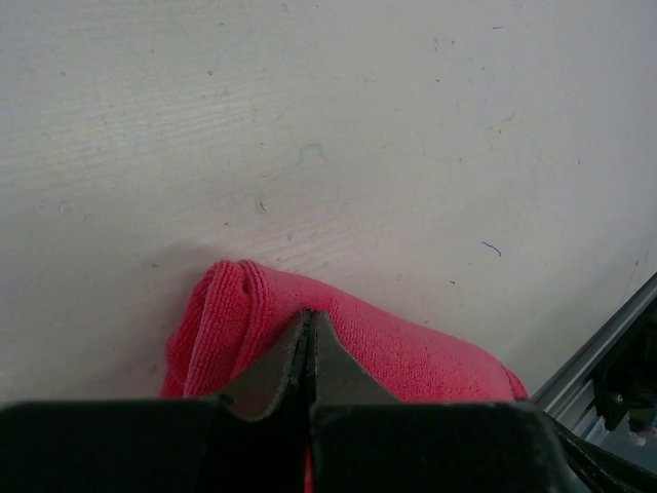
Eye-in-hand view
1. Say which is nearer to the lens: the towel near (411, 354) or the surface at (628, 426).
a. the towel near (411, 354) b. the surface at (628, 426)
a
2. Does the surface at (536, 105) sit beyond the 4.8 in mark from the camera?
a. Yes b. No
a
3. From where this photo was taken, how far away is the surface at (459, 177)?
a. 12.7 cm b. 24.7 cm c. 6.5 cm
b
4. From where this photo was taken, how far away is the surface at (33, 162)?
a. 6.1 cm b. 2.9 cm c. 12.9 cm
c
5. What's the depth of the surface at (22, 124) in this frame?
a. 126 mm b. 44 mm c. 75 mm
a
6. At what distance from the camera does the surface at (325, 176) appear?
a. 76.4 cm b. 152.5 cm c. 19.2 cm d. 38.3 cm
c
